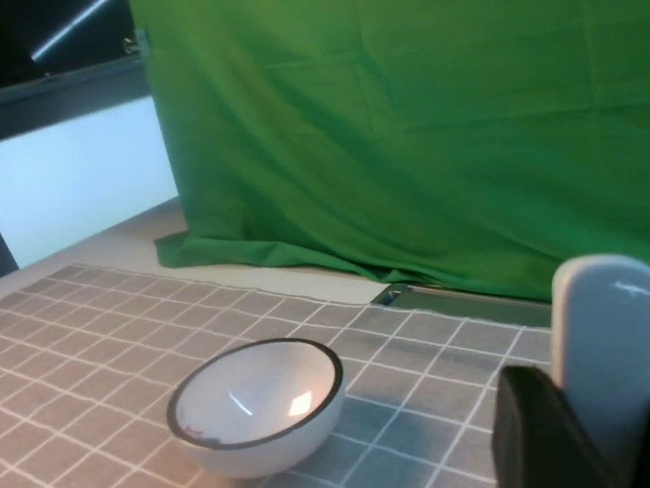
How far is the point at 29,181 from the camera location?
4.620ft

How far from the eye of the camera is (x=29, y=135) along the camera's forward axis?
1417mm

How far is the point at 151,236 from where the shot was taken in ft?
2.84

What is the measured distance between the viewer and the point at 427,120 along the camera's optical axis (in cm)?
51.2

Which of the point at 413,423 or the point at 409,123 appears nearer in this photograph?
the point at 413,423

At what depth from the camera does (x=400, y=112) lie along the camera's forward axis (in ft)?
1.72

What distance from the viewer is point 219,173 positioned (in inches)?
27.26

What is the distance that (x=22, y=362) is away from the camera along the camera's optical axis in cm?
60.1

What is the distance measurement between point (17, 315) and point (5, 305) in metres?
0.05

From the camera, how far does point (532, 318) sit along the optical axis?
0.48 meters

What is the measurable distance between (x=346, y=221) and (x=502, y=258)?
0.16 m

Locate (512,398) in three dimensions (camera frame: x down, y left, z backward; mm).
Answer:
(25, -30, -97)

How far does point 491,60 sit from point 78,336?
18.36 inches

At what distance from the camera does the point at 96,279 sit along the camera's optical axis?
758mm

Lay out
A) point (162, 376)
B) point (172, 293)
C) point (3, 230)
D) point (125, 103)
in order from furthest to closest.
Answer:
point (125, 103) > point (3, 230) > point (172, 293) > point (162, 376)

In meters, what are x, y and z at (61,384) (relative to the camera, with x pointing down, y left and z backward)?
(0.123, 0.228, -0.546)

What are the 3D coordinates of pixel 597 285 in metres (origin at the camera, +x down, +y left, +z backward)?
(0.007, -0.045, -0.099)

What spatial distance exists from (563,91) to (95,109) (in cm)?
140.8

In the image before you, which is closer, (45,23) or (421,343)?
(421,343)

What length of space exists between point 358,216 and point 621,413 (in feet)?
1.64

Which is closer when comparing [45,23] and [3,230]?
[45,23]

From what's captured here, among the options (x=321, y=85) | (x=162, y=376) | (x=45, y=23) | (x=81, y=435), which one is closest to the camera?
(x=81, y=435)

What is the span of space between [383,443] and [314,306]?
205 millimetres
